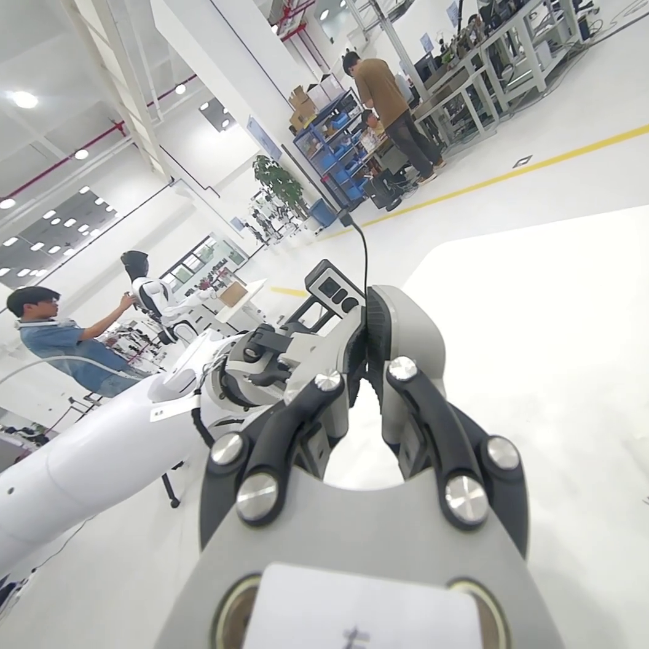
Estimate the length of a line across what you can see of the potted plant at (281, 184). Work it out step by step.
Physical size ≈ 120.0 cm
Edges: (253, 162), (306, 205)
Apparent size = √((306 − 253)² + (205 − 162)²) = 68 px
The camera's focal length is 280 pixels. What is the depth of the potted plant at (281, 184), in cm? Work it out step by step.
Depth = focal length × physical size ÷ apparent size = 280 × 120.0 ÷ 68 = 494.1 cm
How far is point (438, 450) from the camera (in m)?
0.067
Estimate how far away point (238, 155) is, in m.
5.960
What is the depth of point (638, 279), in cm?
32.2
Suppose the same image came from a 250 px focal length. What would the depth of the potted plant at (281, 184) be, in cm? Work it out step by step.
Depth = focal length × physical size ÷ apparent size = 250 × 120.0 ÷ 68 = 441.2 cm
